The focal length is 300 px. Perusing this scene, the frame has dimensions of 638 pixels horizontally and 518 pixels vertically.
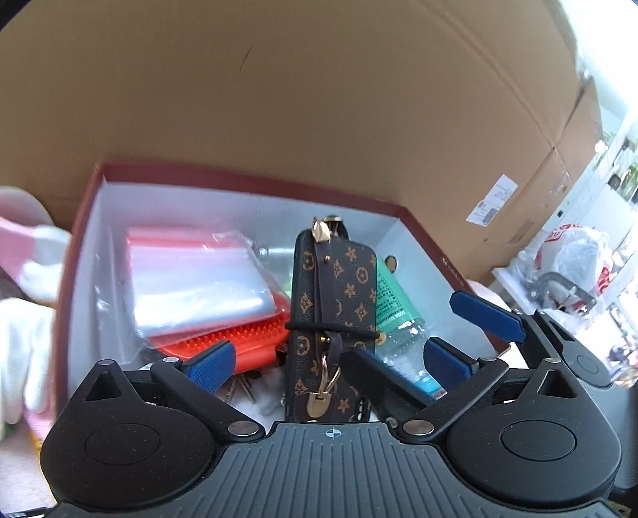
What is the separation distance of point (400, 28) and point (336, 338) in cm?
22.9

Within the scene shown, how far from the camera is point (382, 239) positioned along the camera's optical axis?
32.9 centimetres

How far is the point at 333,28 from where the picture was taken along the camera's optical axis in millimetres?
149

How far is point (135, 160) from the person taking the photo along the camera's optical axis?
162 mm

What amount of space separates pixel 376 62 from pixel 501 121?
7.48 inches

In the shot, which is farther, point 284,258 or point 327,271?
point 284,258

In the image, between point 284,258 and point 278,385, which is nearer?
point 278,385

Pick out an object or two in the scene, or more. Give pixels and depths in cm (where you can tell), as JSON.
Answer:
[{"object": "tall cardboard wall", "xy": [319, 100], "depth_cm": 19.0}, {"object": "red bristled brush", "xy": [235, 339]}, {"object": "brown monogram pouch", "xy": [333, 315], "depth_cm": 19.5}, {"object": "green-labelled bottle", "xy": [393, 307], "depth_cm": 25.4}]

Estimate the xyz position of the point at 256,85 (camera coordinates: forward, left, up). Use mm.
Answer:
(163, 49, 121)

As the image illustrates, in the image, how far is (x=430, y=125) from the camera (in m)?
0.244

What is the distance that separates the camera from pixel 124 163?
15.4 cm

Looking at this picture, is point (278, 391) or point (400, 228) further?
point (400, 228)

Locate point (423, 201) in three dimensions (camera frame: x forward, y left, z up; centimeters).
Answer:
(32.7, -10.7, 7.9)

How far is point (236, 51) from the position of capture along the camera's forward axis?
0.458 ft

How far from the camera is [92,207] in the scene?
0.418ft

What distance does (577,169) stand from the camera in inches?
19.12

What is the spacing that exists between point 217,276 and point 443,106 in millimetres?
242

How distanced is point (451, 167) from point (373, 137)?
120 millimetres
